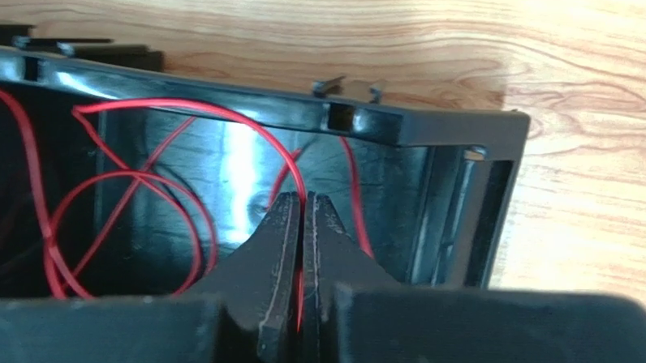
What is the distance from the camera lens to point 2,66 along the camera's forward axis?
5.61 inches

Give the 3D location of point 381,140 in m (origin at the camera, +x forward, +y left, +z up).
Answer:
(0.132, -0.015, 0.010)

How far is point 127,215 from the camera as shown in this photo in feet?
0.769

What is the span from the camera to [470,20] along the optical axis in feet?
0.636

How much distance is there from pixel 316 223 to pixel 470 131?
0.189 feet

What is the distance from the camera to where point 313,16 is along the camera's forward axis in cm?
20.2

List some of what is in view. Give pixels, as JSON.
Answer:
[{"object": "red cable", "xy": [120, 207]}]

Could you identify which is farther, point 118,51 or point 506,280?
point 506,280

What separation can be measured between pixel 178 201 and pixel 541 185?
150 mm

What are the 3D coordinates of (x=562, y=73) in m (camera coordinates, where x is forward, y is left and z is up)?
(0.194, -0.088, 0.040)

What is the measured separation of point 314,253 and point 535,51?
0.138m

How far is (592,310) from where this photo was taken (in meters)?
0.035

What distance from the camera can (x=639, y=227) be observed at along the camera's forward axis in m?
0.204

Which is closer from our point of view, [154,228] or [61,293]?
[61,293]

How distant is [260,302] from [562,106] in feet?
0.531

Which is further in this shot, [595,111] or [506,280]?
[506,280]

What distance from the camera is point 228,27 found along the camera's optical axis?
209 millimetres

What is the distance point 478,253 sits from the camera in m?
0.178
